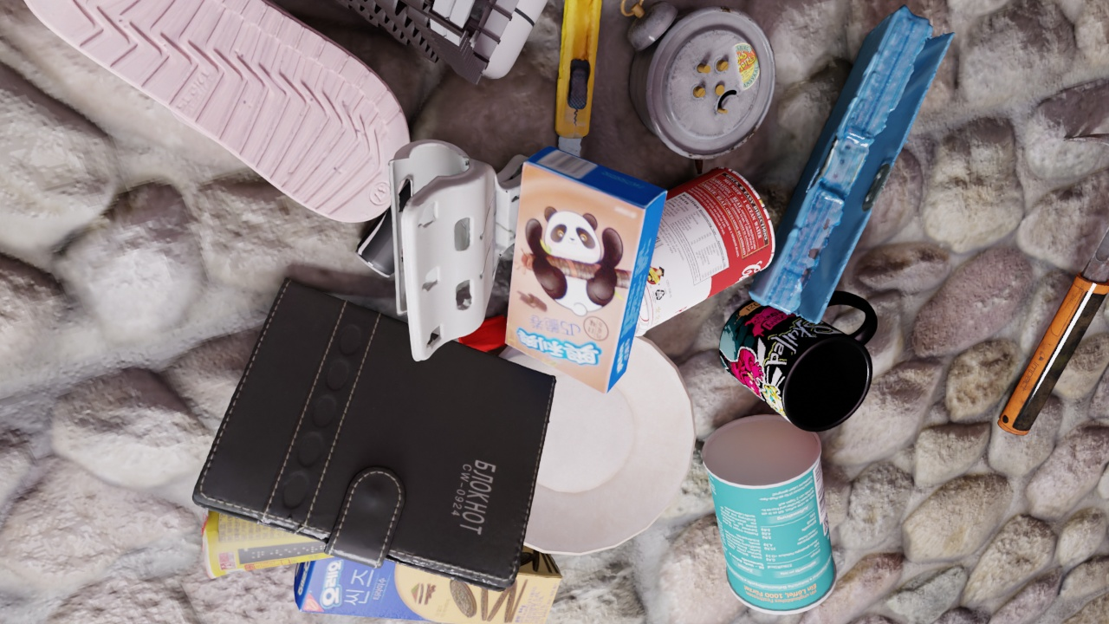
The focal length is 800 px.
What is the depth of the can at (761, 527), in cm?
71.0
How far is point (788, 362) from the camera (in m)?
0.618
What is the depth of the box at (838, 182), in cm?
60.8
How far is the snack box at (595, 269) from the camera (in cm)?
53.1
